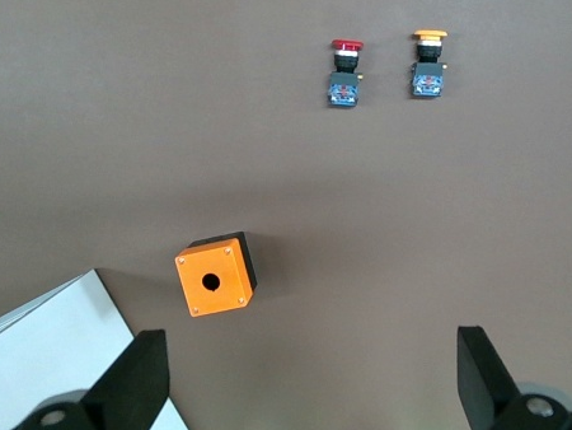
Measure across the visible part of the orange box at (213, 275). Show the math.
Physical span ≈ 8.7 cm
Edge pixels: (182, 284), (252, 265)
Span in pixels = sqrt((252 - 182)^2 + (284 - 265)^2) = 73 px
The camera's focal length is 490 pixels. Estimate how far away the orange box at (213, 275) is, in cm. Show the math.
Distance from the camera = focal length * physical span / span in pixels = 490 * 8.7 / 73 = 58.4 cm
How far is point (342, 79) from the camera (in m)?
0.582
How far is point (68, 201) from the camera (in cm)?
64.5
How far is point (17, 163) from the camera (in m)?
0.640
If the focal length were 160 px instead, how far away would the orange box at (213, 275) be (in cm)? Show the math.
Distance from the camera = focal length * physical span / span in pixels = 160 * 8.7 / 73 = 19.1 cm
